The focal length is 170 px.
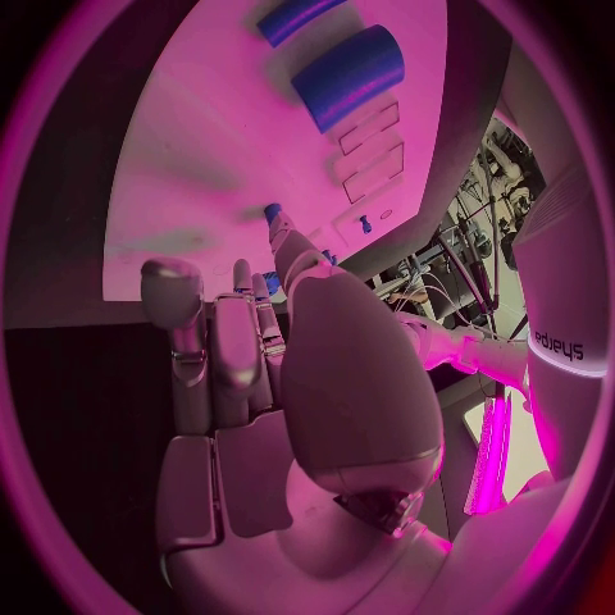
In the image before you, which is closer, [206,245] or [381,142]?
[381,142]

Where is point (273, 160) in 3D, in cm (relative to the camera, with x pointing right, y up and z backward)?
(-2.2, 9.0, -11.4)

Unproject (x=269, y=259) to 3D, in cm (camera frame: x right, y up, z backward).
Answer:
(-4.6, 5.3, -23.5)

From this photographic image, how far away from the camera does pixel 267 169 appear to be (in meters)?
0.119

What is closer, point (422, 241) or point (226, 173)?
point (226, 173)

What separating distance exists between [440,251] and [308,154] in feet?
4.859

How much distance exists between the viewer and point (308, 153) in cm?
11.9

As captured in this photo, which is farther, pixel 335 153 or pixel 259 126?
pixel 335 153

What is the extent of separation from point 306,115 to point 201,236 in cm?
12.1

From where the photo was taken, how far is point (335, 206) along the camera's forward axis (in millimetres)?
195

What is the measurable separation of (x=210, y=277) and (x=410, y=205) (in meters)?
0.342

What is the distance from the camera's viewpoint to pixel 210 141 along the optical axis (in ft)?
0.264

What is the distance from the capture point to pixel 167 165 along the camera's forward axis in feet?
0.247

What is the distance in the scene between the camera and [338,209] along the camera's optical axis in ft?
0.664

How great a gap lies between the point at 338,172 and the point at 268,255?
127 mm

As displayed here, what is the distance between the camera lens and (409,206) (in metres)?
0.259

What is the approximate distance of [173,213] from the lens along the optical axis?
0.104 meters

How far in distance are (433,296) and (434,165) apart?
1408 millimetres

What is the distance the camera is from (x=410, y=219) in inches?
12.47

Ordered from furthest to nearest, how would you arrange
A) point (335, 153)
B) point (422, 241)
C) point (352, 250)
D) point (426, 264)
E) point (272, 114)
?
point (426, 264) → point (422, 241) → point (352, 250) → point (335, 153) → point (272, 114)

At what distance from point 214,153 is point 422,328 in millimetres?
445

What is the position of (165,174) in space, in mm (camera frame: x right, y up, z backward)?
(-90, 69, -79)

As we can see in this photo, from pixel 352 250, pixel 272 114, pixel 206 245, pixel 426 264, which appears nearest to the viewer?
pixel 272 114
